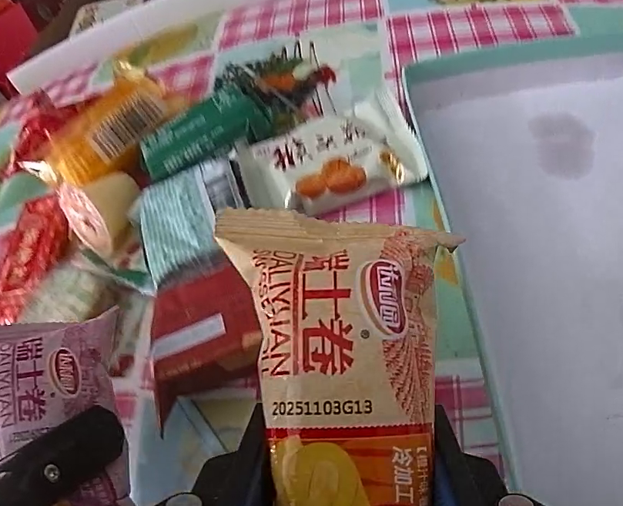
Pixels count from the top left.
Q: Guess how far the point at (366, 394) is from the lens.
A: That's 9.3 cm.
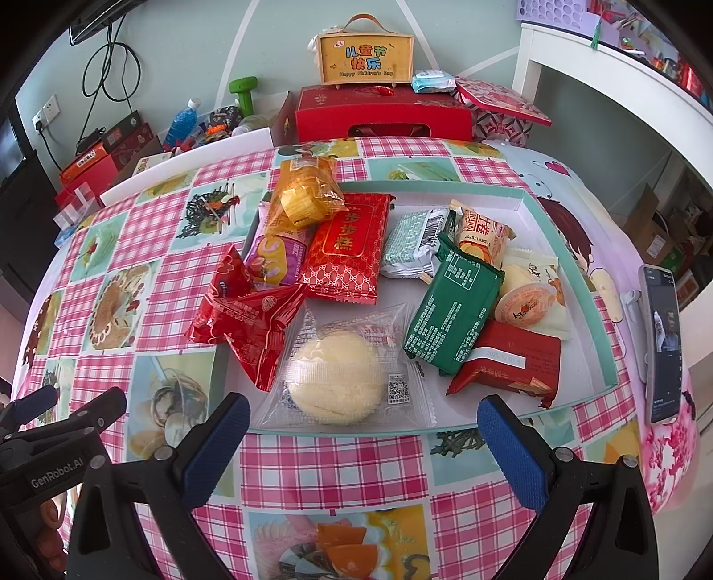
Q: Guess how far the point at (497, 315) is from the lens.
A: That's 17.1 cm.
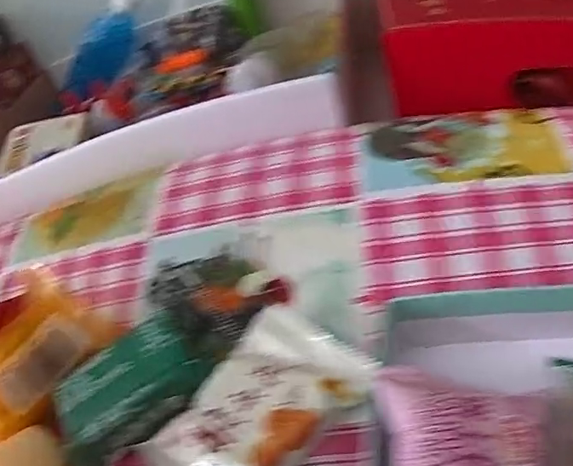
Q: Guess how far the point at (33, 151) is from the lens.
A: That's 51.8 cm.
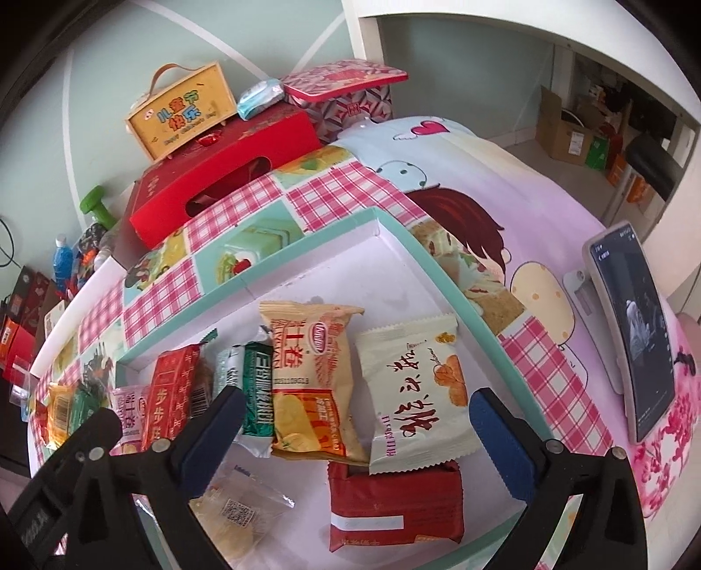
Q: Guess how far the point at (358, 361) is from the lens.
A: That's 16.3 cm.
